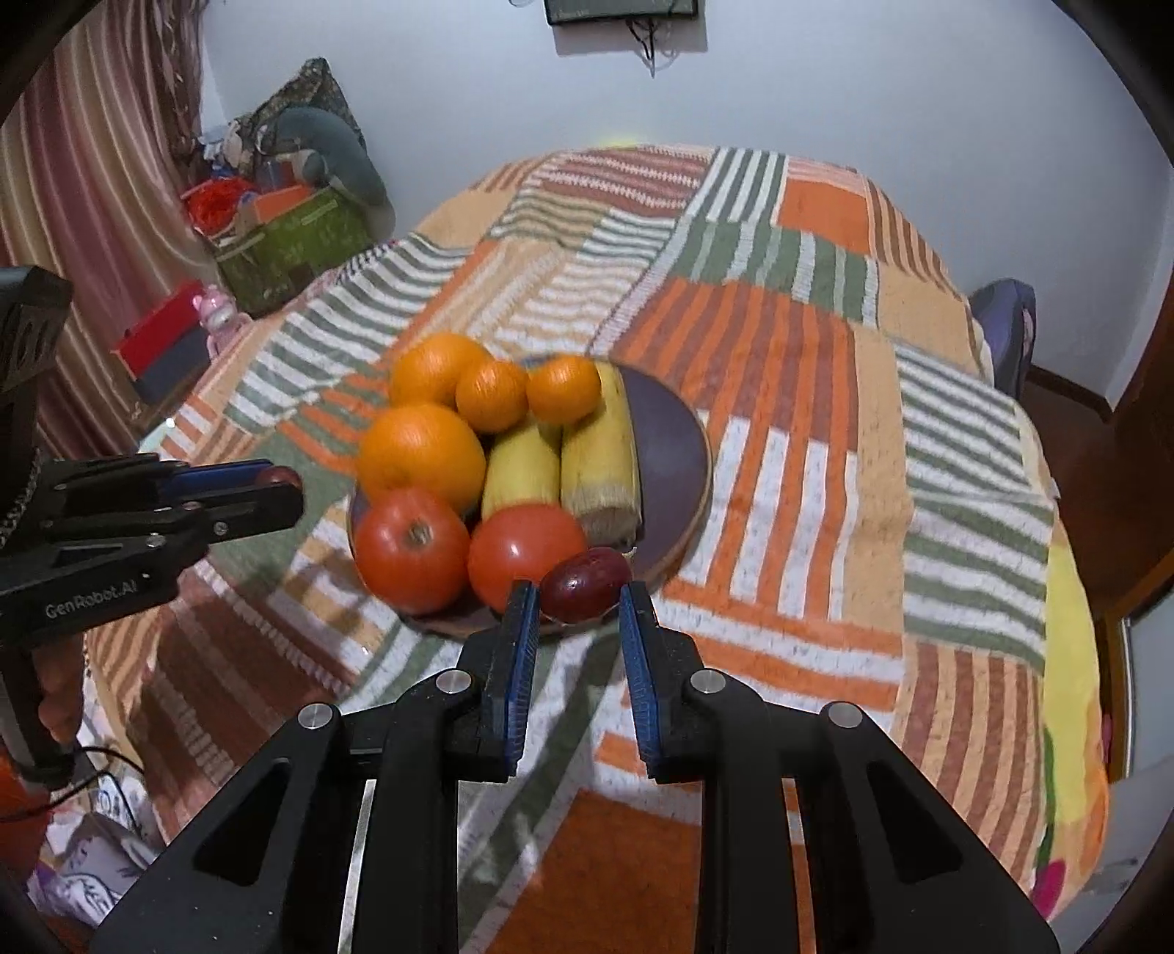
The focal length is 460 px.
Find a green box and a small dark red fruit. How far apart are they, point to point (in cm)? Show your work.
Green box: at (266, 266), depth ≈ 111.3 cm
Small dark red fruit: at (585, 584), depth ≈ 12.0 cm
Gap in the image plane ≈ 126.5 cm
Depth gap = 111.3 - 12.0 = 99.3 cm
Straight-line distance = √(gap in the image plane² + depth gap²) = √(126.5² + 99.3²) = 160.8 cm
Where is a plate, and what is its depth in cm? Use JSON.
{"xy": [674, 459], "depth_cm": 22.2}
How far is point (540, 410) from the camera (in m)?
0.203
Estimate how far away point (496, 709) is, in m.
0.073
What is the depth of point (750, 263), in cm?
37.0
